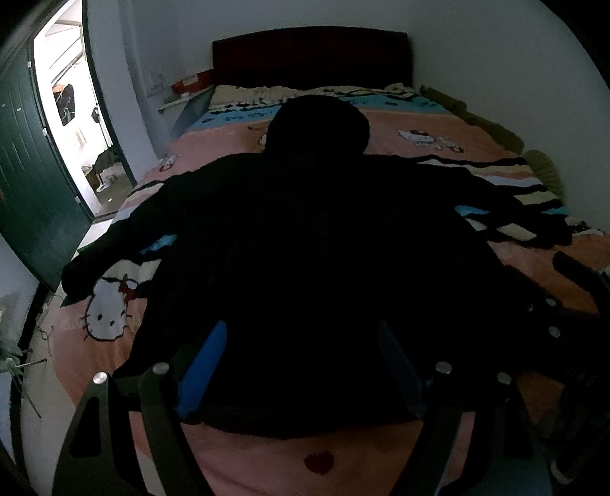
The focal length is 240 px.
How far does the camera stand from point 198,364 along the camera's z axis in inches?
3.25

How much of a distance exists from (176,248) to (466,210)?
0.548 meters

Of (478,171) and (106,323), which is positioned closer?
(106,323)

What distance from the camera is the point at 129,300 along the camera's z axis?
1.059 ft

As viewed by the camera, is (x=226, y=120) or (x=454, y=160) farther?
(x=226, y=120)

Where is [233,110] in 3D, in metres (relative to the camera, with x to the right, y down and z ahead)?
(-0.405, -0.883, 1.173)

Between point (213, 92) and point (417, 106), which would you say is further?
point (213, 92)

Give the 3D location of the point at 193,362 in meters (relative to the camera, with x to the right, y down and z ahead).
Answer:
(-0.043, 0.042, 0.080)

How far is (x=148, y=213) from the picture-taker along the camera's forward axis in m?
0.434

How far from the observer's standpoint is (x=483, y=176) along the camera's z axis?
20.98 inches

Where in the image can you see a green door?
[34, 183]

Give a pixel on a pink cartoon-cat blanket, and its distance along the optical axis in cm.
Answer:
(113, 310), 31.1 cm

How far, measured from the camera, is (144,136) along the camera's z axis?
3.478ft

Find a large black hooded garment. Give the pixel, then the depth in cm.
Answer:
(313, 248), 30.7 cm

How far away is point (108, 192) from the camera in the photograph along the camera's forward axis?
184.8cm

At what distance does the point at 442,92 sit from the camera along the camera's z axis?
3.378ft

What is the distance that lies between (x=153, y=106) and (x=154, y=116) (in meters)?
0.076

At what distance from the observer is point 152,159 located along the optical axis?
46.82 inches

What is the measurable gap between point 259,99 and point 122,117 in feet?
2.969

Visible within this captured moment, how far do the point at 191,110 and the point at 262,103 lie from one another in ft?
1.800
